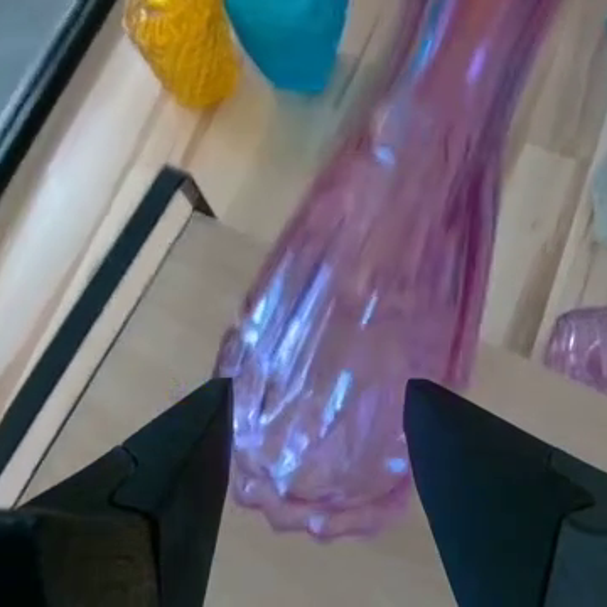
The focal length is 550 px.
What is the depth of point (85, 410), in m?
0.21
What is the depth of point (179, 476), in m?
0.07
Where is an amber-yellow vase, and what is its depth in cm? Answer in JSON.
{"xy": [177, 27], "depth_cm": 35.8}
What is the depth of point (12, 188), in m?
0.44
